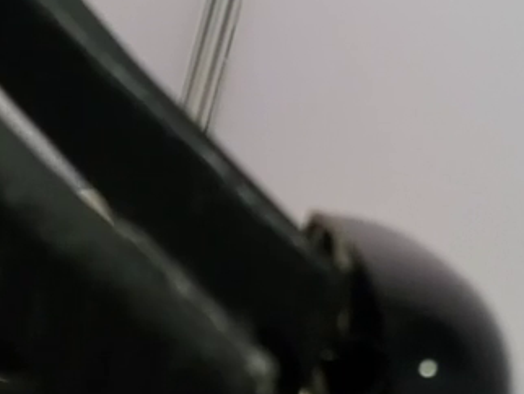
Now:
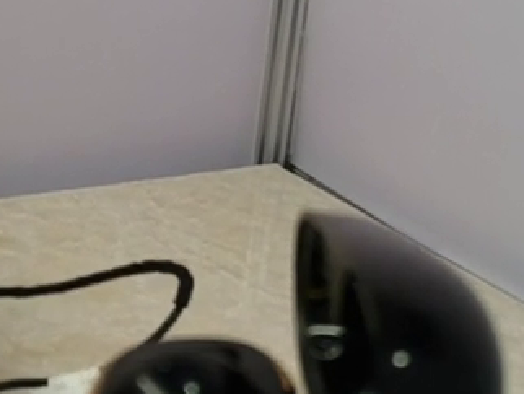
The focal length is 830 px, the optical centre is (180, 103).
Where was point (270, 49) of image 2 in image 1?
[190, 70]
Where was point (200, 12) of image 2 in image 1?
[126, 22]
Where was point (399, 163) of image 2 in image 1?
[309, 204]
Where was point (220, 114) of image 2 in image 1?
hidden
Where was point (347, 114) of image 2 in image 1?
[261, 147]
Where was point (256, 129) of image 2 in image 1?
hidden
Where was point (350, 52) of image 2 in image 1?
[273, 85]
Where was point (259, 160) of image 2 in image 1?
hidden
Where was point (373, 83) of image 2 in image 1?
[292, 119]
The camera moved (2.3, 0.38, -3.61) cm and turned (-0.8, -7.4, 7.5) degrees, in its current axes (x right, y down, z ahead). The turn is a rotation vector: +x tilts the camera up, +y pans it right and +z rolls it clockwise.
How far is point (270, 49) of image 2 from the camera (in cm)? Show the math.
Match in image 1: (190, 70)
Lens distortion: small
Without the rotation = (190, 70) rotated by (0.8, 7.4, -7.5) degrees = (292, 50)
Shift in x = 292 − 270 = 22 px
Pixels from centre = 292 − 180 = 112 px
Depth = (focal length × move right − pixels from centre × move ahead) ÷ shift = (830 × 2.3 − 112 × (-3.61)) ÷ 22 = (1909 − (-404.32)) ÷ 22 = 2313.32 ÷ 22 = 105.2 cm
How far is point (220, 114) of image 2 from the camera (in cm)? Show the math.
Match in image 1: hidden, so can't triangulate
Estimated depth ≈ 105.1 cm
